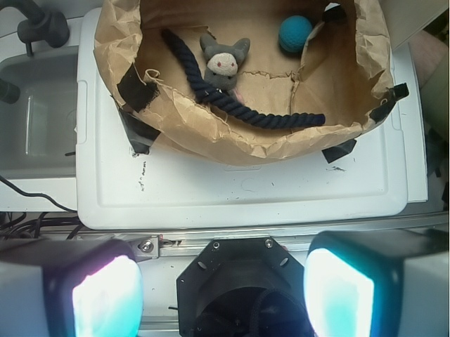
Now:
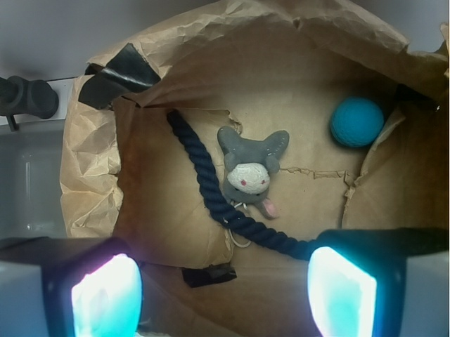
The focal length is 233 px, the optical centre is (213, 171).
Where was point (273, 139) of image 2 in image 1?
[239, 43]
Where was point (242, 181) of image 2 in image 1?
[218, 63]
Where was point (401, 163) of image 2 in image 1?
[330, 65]
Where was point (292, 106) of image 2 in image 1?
[252, 29]
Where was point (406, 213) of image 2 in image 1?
[337, 99]
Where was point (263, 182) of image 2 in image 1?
[232, 64]
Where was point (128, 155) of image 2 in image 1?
hidden
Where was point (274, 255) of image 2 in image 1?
[243, 133]
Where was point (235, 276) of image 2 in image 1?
hidden
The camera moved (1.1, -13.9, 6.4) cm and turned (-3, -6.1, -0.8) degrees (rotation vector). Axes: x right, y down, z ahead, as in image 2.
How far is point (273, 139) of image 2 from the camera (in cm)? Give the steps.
Same point in image 1: (239, 43)
Lens distortion: small
Corrected for the turn = (239, 43) rotated by (3, 6.1, 0.8) degrees = (268, 25)
Parallax in y = 25 - 139 = -114 px
Pixels from centre = 25 - 171 = -146 px
Depth = (focal length · move down - pixels from centre · move ahead) / parallax = (233 · (-13.9) - (-146) · 6.4) / (-114) = (-3238.7 - (-934.4)) / (-114) = -2304.3 / (-114) = 20.2 cm
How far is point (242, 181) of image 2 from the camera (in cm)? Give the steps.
Same point in image 1: (218, 63)
Lens distortion: small
Corrected for the turn = (218, 63) rotated by (3, 6.1, 0.8) degrees = (245, 47)
Parallax in y = 47 - 181 = -134 px
Pixels from centre = 47 - 171 = -124 px
Depth = (focal length · move down - pixels from centre · move ahead) / parallax = (233 · (-13.9) - (-124) · 6.4) / (-134) = (-3238.7 - (-793.6)) / (-134) = -2445.1 / (-134) = 18.2 cm
